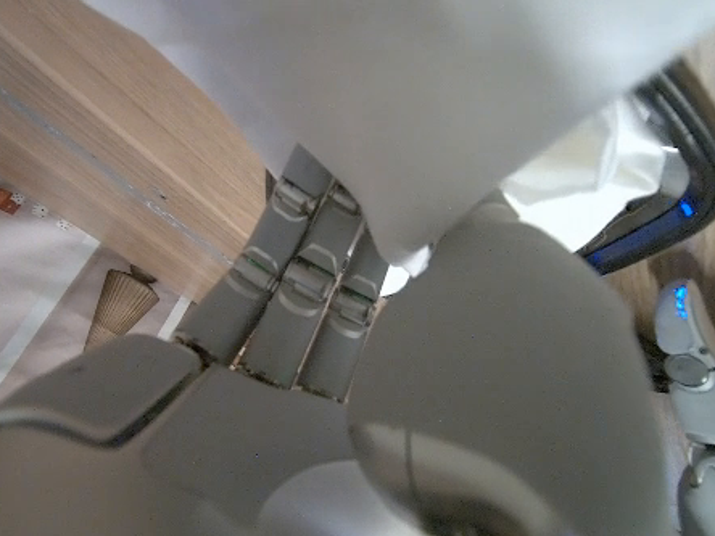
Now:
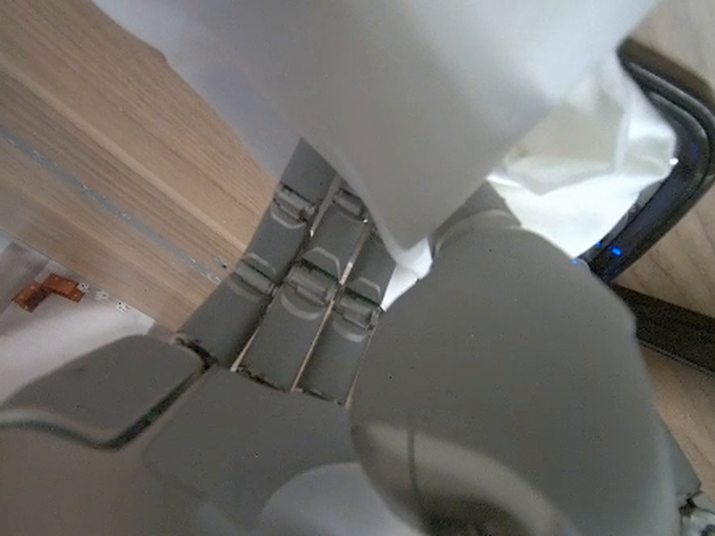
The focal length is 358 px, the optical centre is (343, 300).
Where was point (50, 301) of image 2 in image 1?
out of view
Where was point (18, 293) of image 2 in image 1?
out of view
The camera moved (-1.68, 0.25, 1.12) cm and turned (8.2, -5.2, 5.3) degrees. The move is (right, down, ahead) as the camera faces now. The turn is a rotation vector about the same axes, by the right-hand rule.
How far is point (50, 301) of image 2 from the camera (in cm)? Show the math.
In image 1: out of view, so can't triangulate
Estimated depth ≈ 34.5 cm
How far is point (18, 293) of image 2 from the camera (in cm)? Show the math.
In image 1: out of view, so can't triangulate
Estimated depth ≈ 35.9 cm
